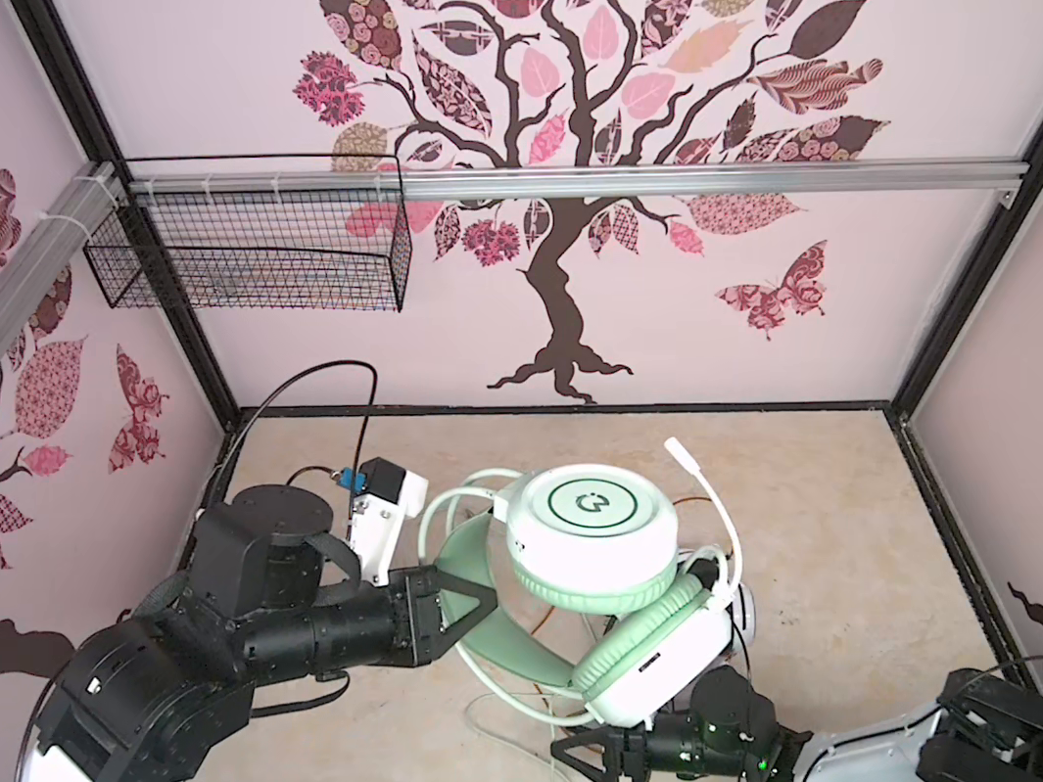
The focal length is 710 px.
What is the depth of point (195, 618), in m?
0.406
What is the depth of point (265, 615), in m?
0.408
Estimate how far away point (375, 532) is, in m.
0.504
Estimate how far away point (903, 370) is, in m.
1.233
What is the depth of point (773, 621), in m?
0.983
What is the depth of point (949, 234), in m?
1.049
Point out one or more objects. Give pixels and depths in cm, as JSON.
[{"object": "black wire basket", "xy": [355, 254], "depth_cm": 82.5}]
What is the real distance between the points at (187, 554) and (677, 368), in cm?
85.9
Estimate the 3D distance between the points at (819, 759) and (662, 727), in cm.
15.8
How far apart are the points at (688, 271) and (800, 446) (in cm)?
35.1
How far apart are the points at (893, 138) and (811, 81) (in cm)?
14.5
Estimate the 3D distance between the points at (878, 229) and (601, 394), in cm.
49.0
